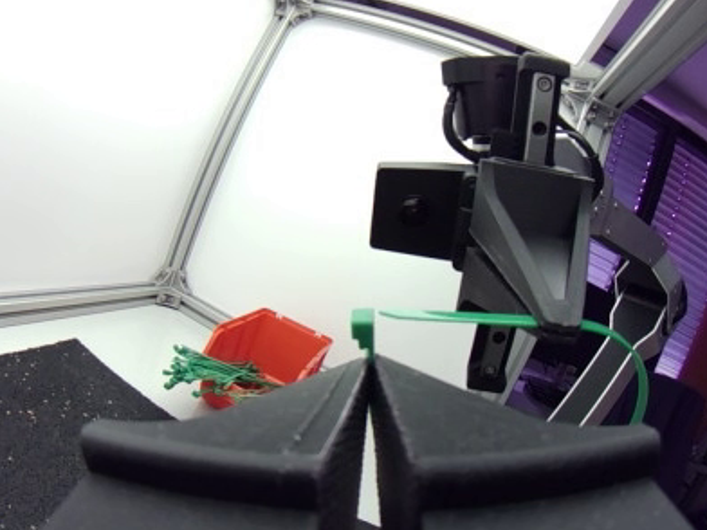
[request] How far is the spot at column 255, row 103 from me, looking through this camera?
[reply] 86.1 cm.
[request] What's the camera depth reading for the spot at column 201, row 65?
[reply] 70.6 cm.
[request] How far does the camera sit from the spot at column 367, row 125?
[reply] 81.2 cm.
